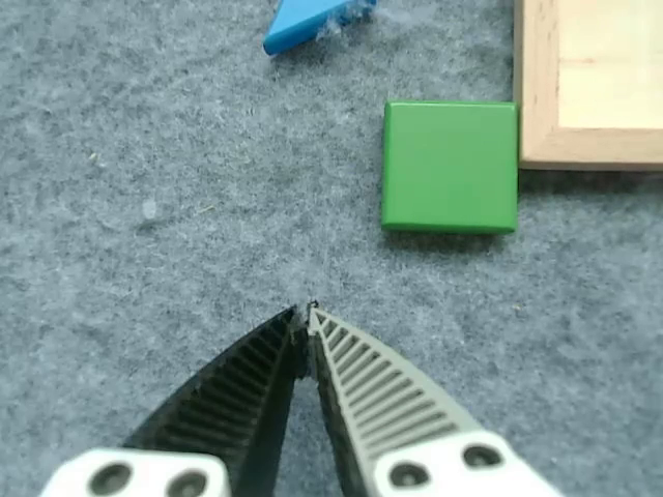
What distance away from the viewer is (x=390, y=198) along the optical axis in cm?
12.5

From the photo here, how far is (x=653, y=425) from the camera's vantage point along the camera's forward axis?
12.6 cm

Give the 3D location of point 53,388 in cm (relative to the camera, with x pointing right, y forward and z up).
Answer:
(-8.2, 13.8, -4.1)

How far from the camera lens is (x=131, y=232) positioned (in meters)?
0.140

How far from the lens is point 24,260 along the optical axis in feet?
0.464

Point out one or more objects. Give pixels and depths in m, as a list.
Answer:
- green square [449, 167]: 0.124 m

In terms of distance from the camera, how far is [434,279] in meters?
0.132

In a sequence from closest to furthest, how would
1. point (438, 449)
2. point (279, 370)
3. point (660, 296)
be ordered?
point (438, 449)
point (279, 370)
point (660, 296)

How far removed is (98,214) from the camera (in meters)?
0.141

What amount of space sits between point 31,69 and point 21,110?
0.013 meters

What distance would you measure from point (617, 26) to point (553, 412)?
0.109 meters

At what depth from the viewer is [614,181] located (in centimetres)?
13.1

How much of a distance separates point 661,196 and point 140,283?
0.150 metres

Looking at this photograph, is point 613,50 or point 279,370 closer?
point 279,370

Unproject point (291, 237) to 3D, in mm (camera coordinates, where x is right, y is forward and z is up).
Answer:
(-11, 136, 3)

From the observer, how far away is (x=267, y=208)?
13.7 cm

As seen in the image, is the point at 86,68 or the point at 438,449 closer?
the point at 438,449

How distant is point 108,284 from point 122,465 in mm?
79
